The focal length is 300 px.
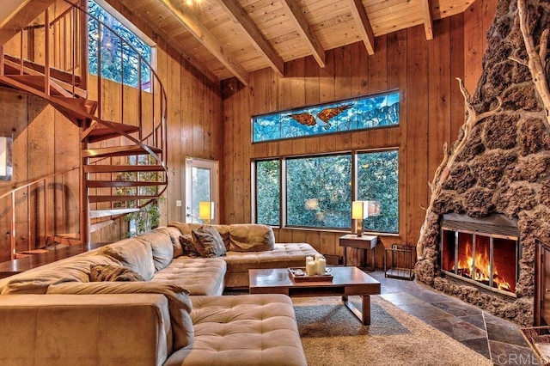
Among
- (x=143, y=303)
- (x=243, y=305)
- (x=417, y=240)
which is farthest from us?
(x=417, y=240)

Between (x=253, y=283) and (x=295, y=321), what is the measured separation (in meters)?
0.85

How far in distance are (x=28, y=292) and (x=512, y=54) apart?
4.31 meters

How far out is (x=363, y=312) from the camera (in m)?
2.69

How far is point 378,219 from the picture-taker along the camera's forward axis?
4.89 meters

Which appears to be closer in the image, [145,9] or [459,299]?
[459,299]

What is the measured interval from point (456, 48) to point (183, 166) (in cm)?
481

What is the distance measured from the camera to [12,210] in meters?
3.50

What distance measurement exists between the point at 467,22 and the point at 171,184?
520cm

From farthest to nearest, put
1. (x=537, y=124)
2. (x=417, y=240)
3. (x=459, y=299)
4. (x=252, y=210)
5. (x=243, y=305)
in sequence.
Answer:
(x=252, y=210) → (x=417, y=240) → (x=459, y=299) → (x=537, y=124) → (x=243, y=305)

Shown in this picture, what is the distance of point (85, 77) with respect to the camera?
3744 mm

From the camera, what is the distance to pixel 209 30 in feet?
17.1

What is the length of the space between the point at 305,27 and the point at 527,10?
2.77 m

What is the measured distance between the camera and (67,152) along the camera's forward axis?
4145 millimetres

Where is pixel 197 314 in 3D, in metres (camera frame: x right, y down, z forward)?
(-0.49, 0.84, 1.93)

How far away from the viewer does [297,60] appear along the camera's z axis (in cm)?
562

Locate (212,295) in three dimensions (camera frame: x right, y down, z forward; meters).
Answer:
(-0.54, 0.97, 2.64)

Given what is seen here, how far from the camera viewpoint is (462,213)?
349 cm

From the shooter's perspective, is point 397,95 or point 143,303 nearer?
point 143,303

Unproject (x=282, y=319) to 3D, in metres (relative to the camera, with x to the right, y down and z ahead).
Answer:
(0.04, 0.81, 1.82)

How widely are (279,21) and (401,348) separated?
4708 millimetres

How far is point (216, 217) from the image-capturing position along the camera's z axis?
638cm

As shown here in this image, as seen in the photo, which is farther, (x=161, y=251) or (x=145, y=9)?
(x=145, y=9)
